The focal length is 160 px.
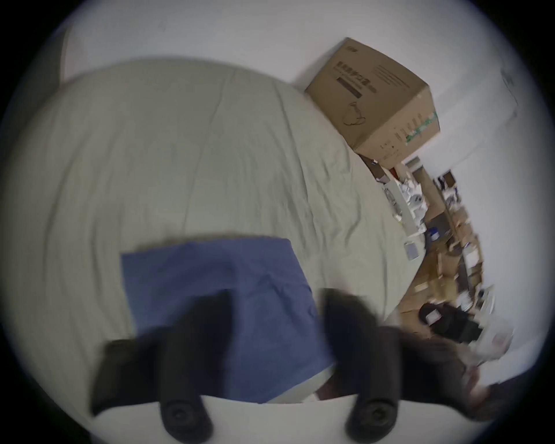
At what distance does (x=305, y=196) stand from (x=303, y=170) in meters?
0.078

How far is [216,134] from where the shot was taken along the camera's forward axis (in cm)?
29.0

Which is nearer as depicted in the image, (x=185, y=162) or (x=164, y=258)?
(x=164, y=258)

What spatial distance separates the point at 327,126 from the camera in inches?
25.25

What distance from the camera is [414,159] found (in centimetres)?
190.0

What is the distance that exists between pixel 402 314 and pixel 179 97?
1.930 metres

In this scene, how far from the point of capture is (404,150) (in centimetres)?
73.4

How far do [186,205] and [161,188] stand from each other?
49 millimetres

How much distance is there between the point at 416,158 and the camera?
1.880 meters

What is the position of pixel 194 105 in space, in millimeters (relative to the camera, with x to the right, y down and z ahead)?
(-201, -283, 299)

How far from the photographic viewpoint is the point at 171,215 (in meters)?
0.190

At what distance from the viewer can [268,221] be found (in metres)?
0.263

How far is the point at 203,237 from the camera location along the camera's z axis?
0.202 metres

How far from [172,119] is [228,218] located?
0.256 metres

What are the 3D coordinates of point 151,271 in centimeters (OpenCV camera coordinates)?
(-13.9, 5.3, 14.1)

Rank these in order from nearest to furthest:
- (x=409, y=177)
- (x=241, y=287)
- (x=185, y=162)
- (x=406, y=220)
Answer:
1. (x=241, y=287)
2. (x=185, y=162)
3. (x=406, y=220)
4. (x=409, y=177)

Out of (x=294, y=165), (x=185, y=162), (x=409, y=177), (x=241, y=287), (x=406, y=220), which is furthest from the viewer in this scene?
(x=409, y=177)

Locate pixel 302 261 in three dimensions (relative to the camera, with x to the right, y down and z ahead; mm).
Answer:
(39, 63, 259)

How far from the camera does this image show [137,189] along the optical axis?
0.176m

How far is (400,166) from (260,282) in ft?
4.757

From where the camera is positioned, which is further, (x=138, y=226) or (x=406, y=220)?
(x=406, y=220)

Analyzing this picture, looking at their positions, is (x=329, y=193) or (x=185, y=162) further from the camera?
(x=329, y=193)

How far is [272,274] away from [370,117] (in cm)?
77.2
